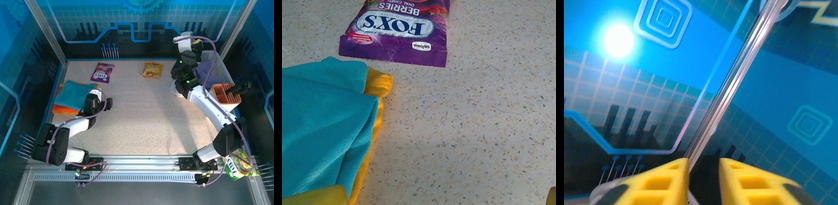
Right now, the orange t-shirt near column 378, row 85 is 5.7 inches from the gripper tips.
Right now, the folded teal t-shirt near column 314, row 134 is 3.7 inches from the gripper tips.
